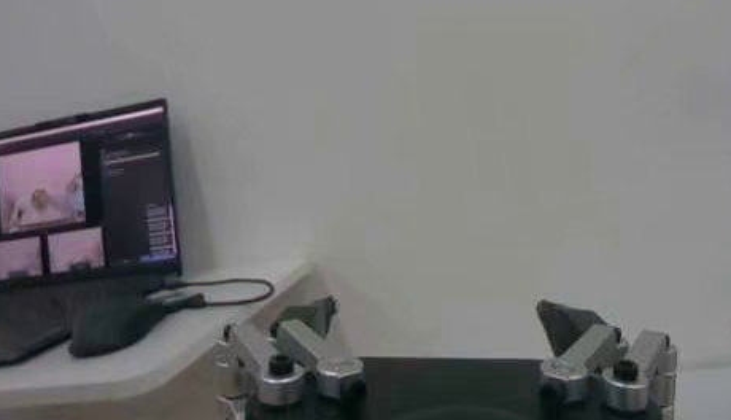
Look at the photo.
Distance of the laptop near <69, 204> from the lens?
The depth is 82.4 cm.
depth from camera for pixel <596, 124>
About 62.9 cm.
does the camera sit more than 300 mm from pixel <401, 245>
yes
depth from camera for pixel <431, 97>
The depth is 68.8 cm.
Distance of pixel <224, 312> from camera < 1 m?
yes
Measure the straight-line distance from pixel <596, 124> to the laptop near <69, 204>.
Straight line: 76.3 cm.
